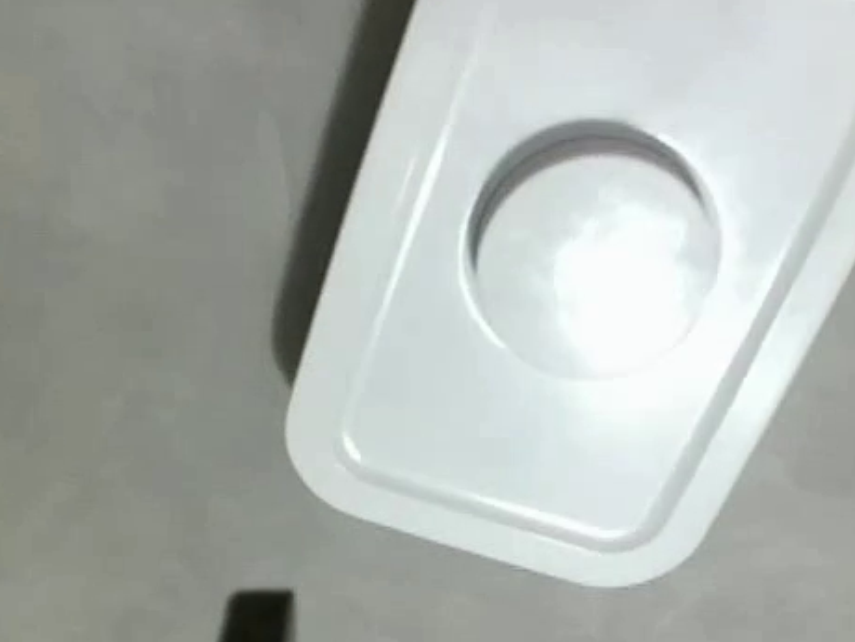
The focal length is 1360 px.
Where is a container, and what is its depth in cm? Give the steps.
Pixel: (681, 38)
Edge pixels: (374, 128), (838, 290)
Apparent span = √((838 - 374)² + (290 - 128)²) = 491 px
True span ≈ 11.7 cm
Distance = focal length · true span / apparent span = 1360 · 11.7 / 491 = 32.4 cm
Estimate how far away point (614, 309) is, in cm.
31.1
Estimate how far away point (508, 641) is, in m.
0.39
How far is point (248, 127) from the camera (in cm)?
31.7
